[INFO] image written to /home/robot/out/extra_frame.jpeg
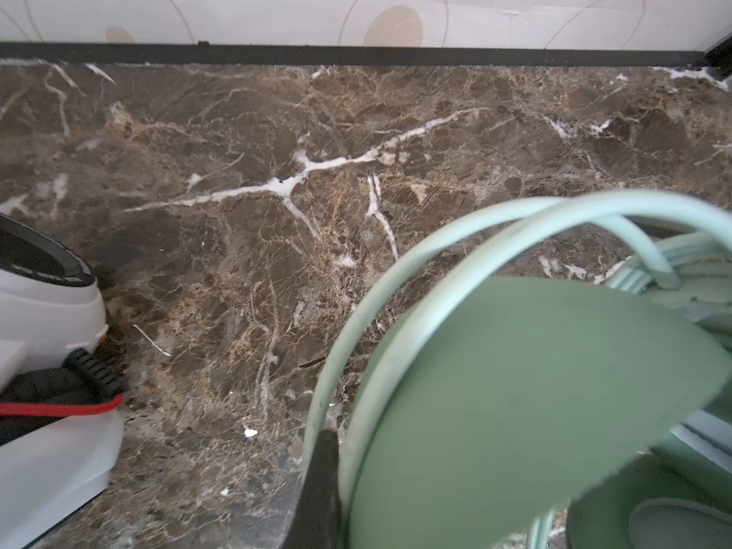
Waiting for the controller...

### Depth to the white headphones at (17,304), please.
Approx. 10.1 centimeters

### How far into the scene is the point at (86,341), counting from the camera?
Approx. 12.6 centimeters

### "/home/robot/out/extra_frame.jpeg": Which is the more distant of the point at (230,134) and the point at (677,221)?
The point at (230,134)

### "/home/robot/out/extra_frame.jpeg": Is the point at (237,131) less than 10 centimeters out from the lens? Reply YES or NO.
NO

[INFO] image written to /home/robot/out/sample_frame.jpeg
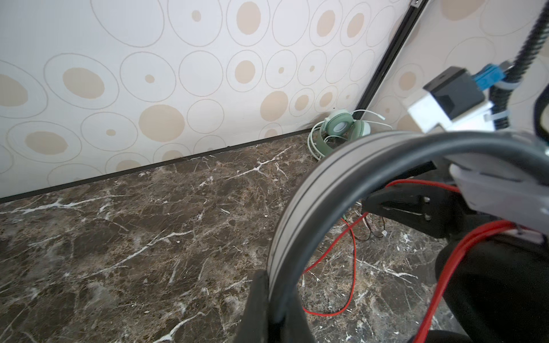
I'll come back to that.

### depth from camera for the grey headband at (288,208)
Approx. 8.4 centimeters

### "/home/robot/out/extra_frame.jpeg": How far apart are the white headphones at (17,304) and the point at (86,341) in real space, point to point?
Approx. 3.1 centimeters

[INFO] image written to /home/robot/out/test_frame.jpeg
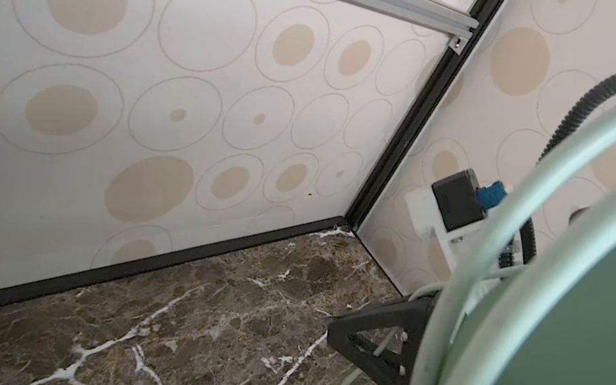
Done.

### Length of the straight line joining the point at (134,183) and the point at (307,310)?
Approx. 29.3 centimeters

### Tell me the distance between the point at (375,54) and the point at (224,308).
Approx. 40.1 centimeters

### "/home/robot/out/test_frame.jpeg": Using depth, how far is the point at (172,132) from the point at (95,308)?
Approx. 21.2 centimeters

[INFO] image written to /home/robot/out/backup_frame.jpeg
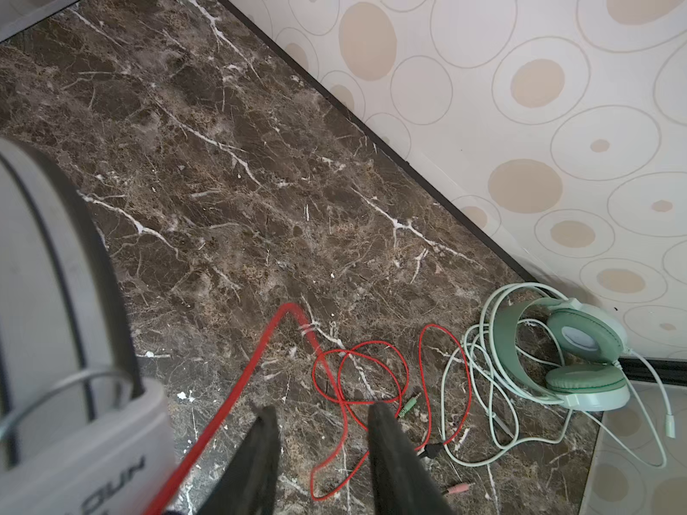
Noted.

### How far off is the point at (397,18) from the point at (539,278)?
Approx. 51.4 centimeters

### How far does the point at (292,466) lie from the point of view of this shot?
Approx. 37.8 centimeters

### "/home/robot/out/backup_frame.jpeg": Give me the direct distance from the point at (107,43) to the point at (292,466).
Approx. 64.3 centimeters

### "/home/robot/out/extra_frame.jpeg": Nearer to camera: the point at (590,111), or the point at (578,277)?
The point at (578,277)

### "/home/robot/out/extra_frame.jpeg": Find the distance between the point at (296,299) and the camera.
Approx. 20.0 centimeters

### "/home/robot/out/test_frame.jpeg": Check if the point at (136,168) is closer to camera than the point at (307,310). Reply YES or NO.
YES

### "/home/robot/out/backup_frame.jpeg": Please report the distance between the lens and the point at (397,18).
Approx. 41.1 centimeters

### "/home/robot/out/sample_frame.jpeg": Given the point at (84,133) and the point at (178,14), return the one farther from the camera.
The point at (84,133)

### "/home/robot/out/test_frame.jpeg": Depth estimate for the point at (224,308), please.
Approx. 68.0 centimeters

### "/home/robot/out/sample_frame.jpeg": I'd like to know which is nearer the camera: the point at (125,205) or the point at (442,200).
The point at (442,200)

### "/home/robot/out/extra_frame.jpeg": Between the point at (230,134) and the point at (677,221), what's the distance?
Approx. 23.0 centimeters

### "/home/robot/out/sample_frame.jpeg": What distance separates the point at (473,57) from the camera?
Approx. 52.2 centimeters

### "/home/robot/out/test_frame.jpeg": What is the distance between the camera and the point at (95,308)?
Approx. 61.6 centimeters

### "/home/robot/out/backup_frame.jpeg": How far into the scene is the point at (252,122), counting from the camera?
Approx. 47.0 centimeters

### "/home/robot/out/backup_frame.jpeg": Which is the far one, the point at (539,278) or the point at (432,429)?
The point at (539,278)

